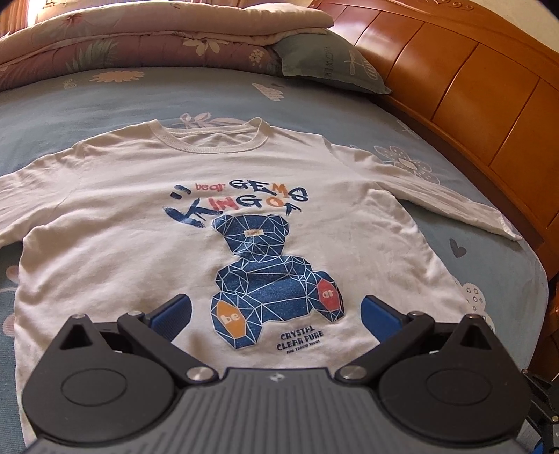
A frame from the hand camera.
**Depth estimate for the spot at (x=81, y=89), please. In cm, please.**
Approx. 38.5 cm.

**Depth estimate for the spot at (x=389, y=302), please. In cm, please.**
Approx. 21.5 cm.

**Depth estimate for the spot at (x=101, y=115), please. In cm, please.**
Approx. 31.8 cm.

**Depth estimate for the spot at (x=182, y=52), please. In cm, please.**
Approx. 60.7 cm.

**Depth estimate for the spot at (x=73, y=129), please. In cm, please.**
Approx. 27.4 cm.

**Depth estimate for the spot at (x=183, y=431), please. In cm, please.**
Approx. 4.0 cm.

